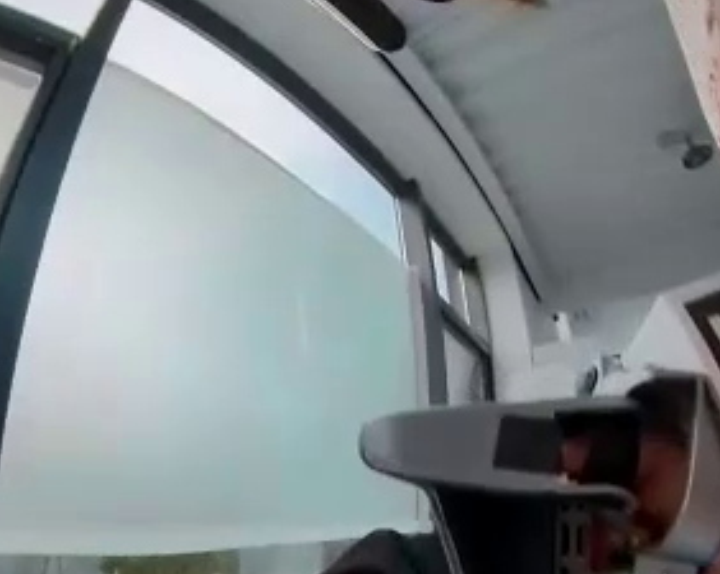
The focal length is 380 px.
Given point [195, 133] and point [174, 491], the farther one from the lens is point [195, 133].
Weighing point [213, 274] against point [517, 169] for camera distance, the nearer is point [213, 274].
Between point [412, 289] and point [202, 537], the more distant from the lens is point [412, 289].
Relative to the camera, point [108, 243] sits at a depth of 0.721 m.
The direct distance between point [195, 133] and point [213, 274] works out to 0.434 m.
